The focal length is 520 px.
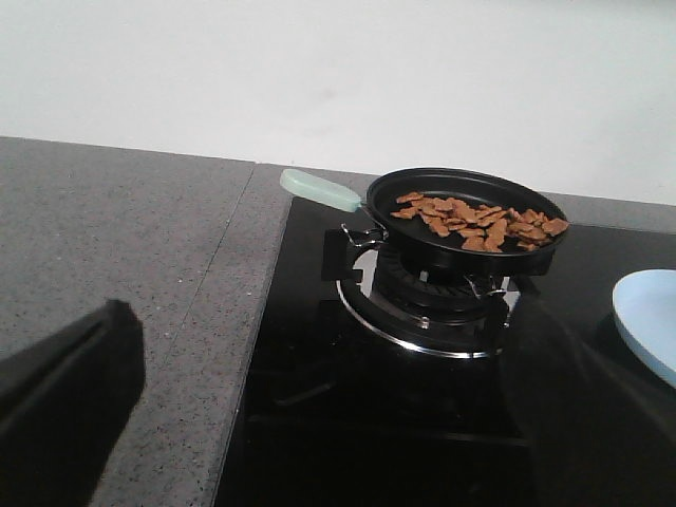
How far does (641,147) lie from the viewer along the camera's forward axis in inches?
27.10

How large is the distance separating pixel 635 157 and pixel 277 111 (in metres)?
0.479

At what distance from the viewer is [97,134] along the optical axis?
27.37 inches

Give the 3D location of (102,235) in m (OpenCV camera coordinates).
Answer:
(-0.231, 0.005, 0.510)

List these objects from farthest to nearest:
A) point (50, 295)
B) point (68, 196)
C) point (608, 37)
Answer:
point (608, 37)
point (68, 196)
point (50, 295)

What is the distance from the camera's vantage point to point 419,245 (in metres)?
0.382

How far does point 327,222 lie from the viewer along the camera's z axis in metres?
0.574

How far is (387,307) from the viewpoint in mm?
425

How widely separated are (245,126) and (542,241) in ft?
1.375

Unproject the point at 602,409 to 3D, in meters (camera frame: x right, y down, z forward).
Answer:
(0.038, 0.026, 0.076)

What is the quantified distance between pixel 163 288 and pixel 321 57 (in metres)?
0.351

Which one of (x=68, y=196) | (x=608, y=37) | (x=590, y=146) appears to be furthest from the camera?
(x=590, y=146)

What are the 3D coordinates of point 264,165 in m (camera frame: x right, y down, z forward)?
(-0.101, -0.088, 0.704)

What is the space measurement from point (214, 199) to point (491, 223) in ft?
1.040

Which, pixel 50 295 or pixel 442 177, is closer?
pixel 50 295

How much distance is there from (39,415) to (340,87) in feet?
2.052

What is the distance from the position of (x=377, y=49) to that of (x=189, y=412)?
0.473 meters

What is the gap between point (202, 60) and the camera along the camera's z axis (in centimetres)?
64.5

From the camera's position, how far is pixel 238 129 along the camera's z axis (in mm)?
689

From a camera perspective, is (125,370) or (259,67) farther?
(259,67)

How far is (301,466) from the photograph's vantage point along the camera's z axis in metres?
0.305

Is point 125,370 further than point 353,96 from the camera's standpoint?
No

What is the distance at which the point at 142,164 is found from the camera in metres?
0.665
